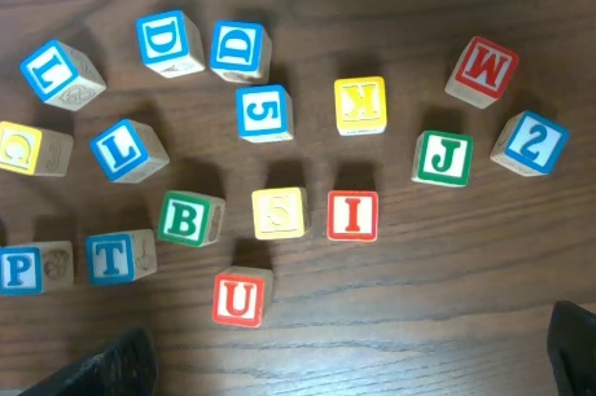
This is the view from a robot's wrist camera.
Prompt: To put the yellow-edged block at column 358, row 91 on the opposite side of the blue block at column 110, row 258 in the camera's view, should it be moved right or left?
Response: left

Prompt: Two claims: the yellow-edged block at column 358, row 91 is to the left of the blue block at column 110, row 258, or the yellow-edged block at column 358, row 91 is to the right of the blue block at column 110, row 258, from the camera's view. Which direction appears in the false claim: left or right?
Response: left

